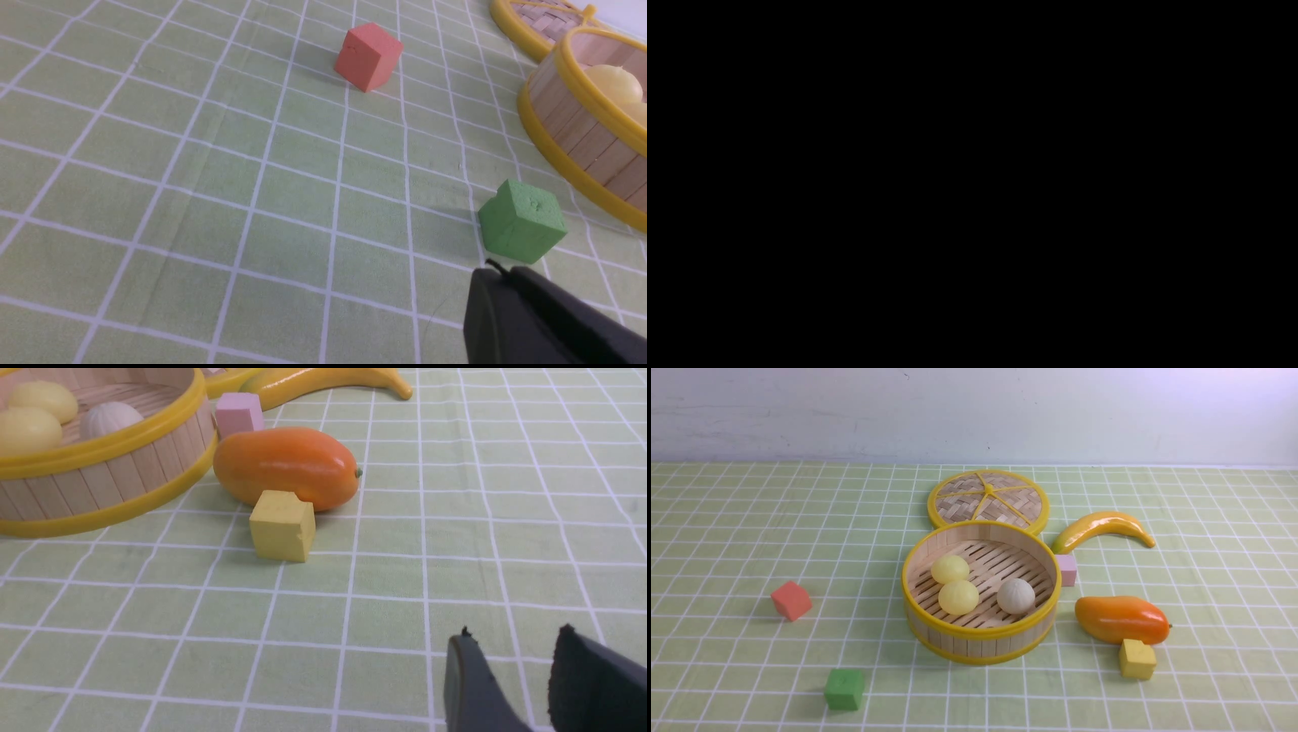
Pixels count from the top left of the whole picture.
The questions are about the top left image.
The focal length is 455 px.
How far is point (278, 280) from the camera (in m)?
0.225
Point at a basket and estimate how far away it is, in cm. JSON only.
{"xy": [571, 126], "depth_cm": 36.8}
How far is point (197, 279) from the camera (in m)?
0.211
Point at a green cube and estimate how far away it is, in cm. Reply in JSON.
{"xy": [523, 230], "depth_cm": 27.2}
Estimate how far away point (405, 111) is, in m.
0.364
